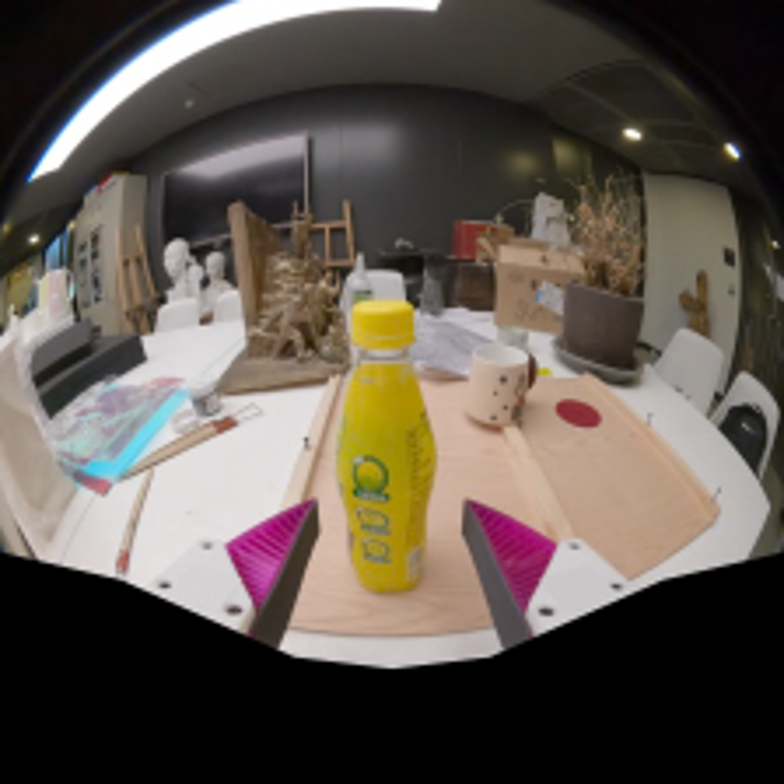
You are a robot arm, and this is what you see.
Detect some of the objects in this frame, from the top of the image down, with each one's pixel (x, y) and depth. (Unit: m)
cardboard box: [463, 232], 1.936 m
white plaster bust: [215, 264], 2.003 m
cardboard box: [519, 267], 0.850 m
white plaster bust: [183, 271], 1.918 m
white chair: [383, 285], 1.812 m
white chair: [229, 306], 1.374 m
white chair: [183, 313], 1.507 m
gray plant pot: [603, 327], 0.550 m
white spotted mug: [498, 376], 0.390 m
paintbrush: [204, 432], 0.424 m
wooden board: [474, 460], 0.378 m
yellow plastic bottle: [386, 463], 0.155 m

